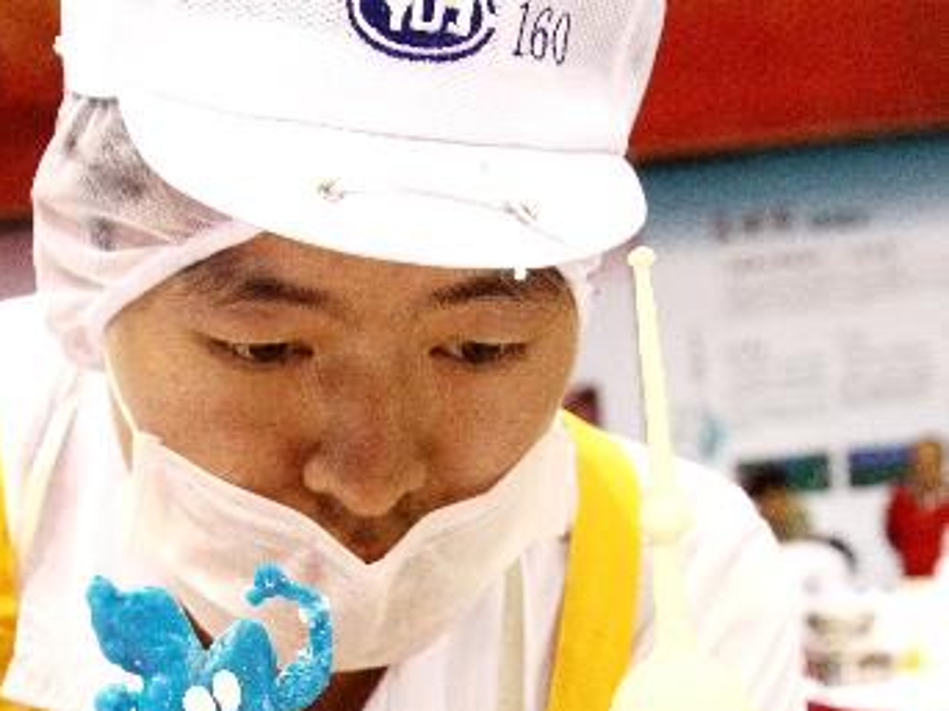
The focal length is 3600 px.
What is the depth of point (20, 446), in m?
1.495
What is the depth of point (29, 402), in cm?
150.5
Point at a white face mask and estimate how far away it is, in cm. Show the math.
Location: (361, 596)
Edges: (123, 546), (554, 535)
Apparent span = √((554 - 123)² + (546 - 535)²) = 431 px
Physical span ≈ 16.1 cm
Depth = focal length × physical span / apparent span = 3600 × 16.1 / 431 = 134.5 cm
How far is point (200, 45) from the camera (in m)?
1.216
